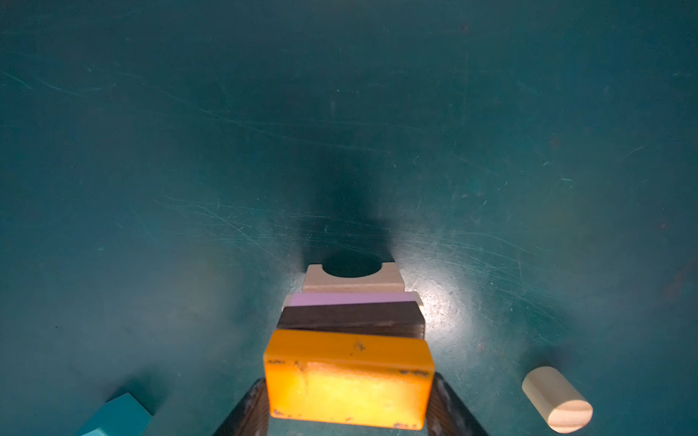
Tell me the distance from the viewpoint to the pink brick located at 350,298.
The pink brick located at 350,298 sits 113 millimeters from the camera.
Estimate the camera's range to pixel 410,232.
As far as I can tell, pixel 410,232 is 165 millimeters from the camera.
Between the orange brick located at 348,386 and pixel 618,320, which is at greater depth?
As for the orange brick located at 348,386 and pixel 618,320, the farther away is pixel 618,320.
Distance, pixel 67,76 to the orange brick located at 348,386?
Taking depth into account, pixel 67,76 and the orange brick located at 348,386 are 205 millimeters apart.
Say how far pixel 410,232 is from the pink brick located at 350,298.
From pixel 410,232 to the pink brick located at 350,298 it is 70 millimeters.
